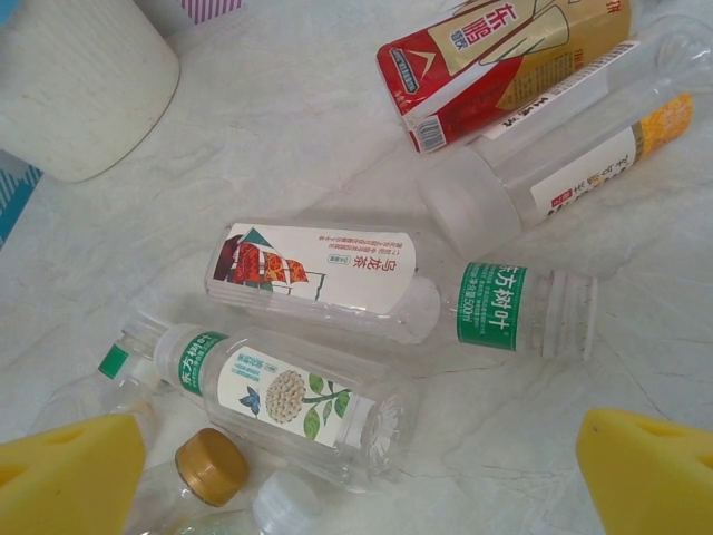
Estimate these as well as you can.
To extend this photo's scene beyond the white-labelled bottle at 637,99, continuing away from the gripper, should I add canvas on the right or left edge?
Right.
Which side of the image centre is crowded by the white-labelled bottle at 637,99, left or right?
Right.
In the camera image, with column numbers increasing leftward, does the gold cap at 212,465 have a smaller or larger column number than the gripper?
Larger.
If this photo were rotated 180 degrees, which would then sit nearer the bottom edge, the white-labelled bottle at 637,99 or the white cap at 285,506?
The white-labelled bottle.
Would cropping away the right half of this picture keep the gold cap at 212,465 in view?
Yes.
